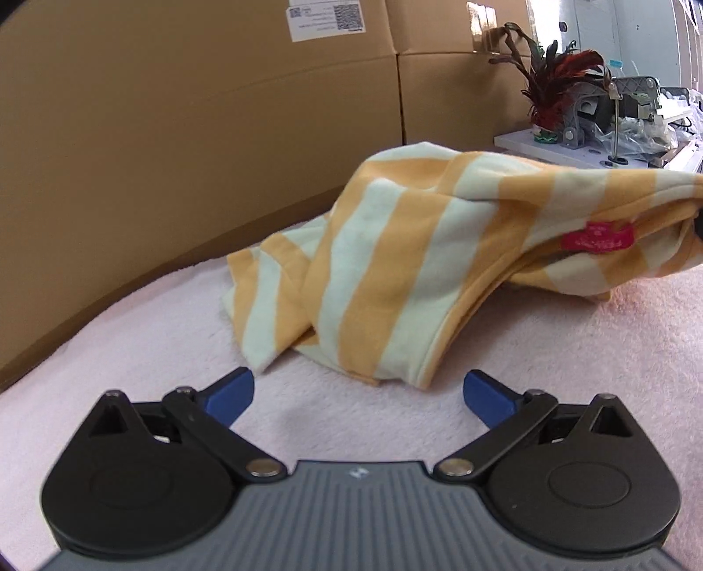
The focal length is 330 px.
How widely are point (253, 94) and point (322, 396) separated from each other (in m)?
0.268

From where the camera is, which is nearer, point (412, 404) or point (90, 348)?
point (412, 404)

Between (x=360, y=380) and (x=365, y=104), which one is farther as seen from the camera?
(x=365, y=104)

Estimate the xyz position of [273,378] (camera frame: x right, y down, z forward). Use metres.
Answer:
(-0.053, 0.051, 0.186)

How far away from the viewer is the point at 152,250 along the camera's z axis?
28.7cm

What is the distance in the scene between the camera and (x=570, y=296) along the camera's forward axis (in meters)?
0.187

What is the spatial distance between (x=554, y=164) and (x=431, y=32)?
26.3 centimetres

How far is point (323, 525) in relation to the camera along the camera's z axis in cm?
4.5

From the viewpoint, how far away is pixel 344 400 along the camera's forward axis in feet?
0.548

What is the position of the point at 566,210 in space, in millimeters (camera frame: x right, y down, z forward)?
(90, -36, 121)

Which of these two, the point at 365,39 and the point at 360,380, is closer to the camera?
the point at 360,380

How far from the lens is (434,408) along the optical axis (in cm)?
15.3

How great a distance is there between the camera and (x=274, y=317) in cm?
19.9

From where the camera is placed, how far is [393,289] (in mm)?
154

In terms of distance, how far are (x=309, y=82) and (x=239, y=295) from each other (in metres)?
0.216

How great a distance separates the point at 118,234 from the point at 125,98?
13.6 cm

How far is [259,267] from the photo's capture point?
9.29 inches

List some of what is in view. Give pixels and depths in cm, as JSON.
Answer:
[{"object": "yellow-and-white striped garment", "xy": [396, 264], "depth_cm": 15.3}, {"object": "small red label", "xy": [598, 237], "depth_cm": 12.1}]
